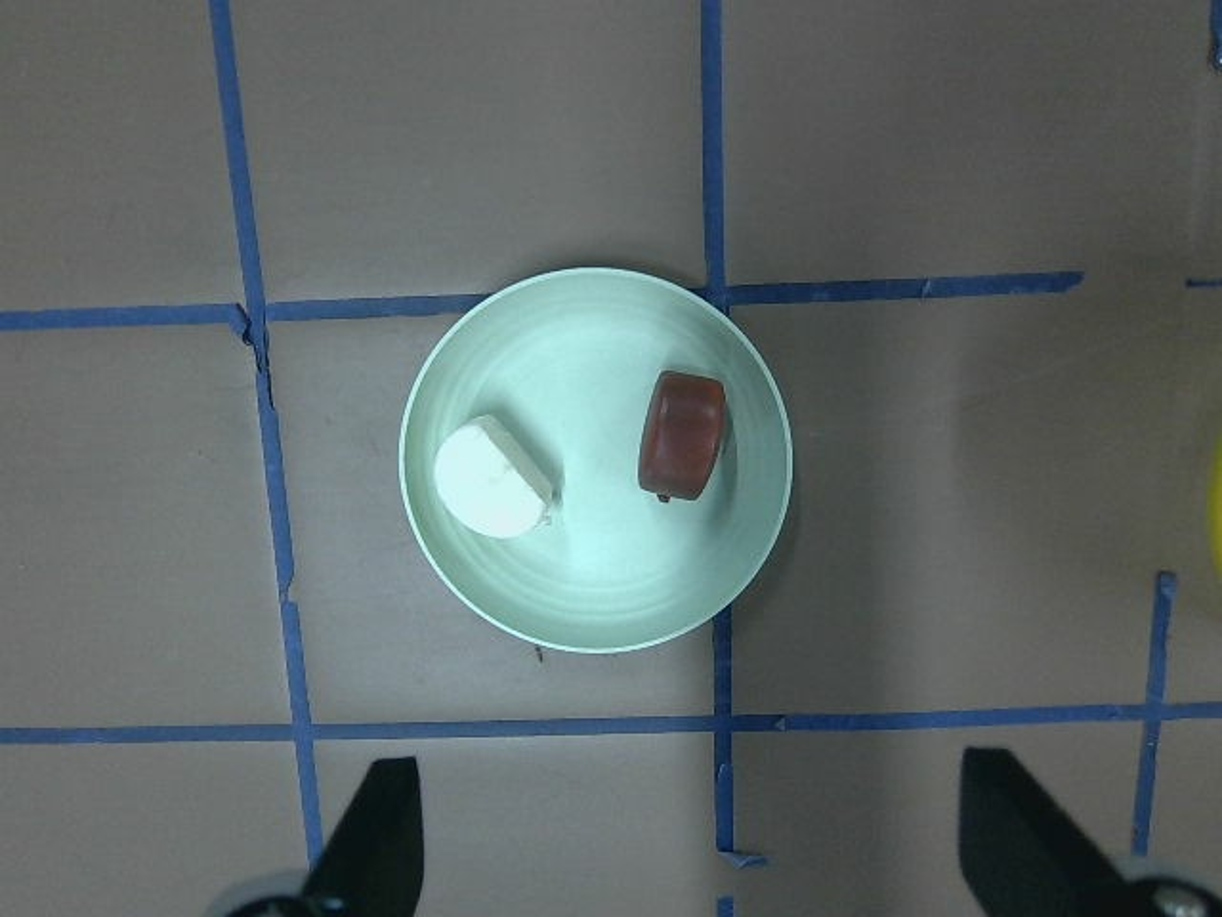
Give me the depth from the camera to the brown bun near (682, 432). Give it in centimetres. 42.7 centimetres.
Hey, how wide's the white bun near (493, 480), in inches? 2.4 inches.
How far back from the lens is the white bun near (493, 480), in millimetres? 436 millimetres.
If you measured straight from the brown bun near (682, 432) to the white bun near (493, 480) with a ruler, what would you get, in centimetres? 9.6 centimetres.
